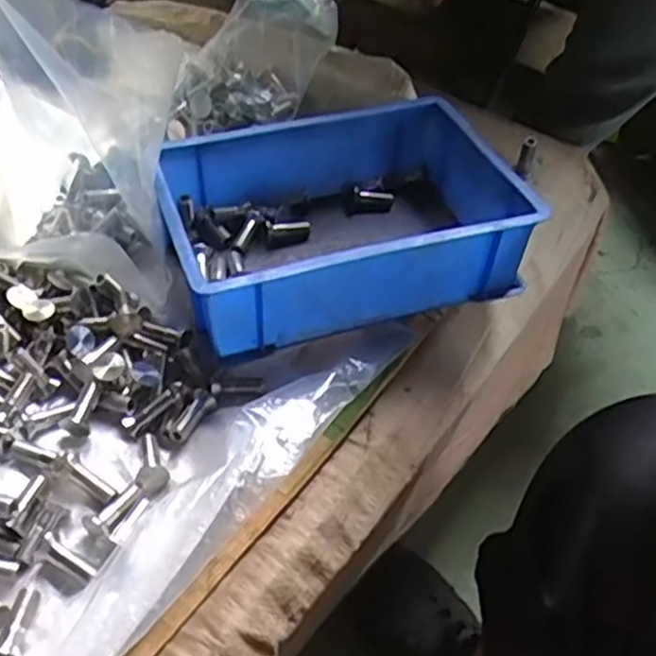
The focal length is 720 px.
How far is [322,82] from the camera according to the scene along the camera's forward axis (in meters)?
0.64

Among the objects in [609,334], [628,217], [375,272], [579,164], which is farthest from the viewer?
[628,217]

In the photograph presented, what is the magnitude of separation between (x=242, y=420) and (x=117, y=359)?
103 millimetres

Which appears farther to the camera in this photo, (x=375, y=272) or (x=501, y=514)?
(x=501, y=514)

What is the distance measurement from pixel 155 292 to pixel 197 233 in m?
0.07

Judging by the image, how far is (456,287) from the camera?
1.680ft

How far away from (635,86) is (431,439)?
0.51m

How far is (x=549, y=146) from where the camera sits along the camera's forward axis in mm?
647

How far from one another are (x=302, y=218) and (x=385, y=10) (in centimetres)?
68.4

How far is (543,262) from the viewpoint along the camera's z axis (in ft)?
1.96

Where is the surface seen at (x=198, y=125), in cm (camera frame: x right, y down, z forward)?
(-10.3, -16.1, 56.8)

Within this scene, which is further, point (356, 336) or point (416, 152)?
point (416, 152)

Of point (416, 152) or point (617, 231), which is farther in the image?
point (617, 231)

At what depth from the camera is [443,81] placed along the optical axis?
118.5 cm

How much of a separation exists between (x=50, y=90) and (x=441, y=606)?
1.721 feet

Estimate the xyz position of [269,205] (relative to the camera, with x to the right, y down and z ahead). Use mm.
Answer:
(-46, -98, 572)

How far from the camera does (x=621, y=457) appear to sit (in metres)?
0.34

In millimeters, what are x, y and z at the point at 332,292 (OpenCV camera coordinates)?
(3, -23, 464)

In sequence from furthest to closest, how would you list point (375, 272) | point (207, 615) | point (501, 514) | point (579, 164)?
point (501, 514) → point (579, 164) → point (375, 272) → point (207, 615)

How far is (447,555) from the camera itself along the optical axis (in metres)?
0.82

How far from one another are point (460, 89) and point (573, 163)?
0.58 meters

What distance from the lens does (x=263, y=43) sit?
0.65 metres

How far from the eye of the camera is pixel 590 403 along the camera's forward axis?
2.780 feet
